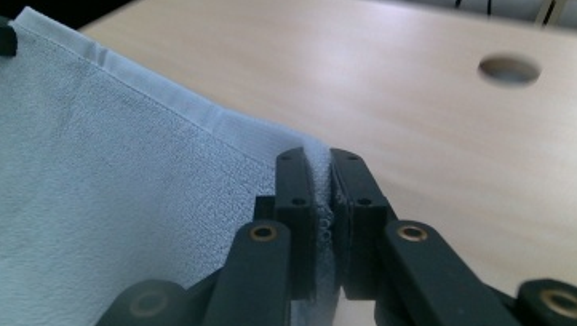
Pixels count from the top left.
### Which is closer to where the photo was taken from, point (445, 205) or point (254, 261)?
point (254, 261)

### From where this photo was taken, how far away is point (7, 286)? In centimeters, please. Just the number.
21.5

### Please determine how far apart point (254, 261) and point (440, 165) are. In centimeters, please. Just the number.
22.9

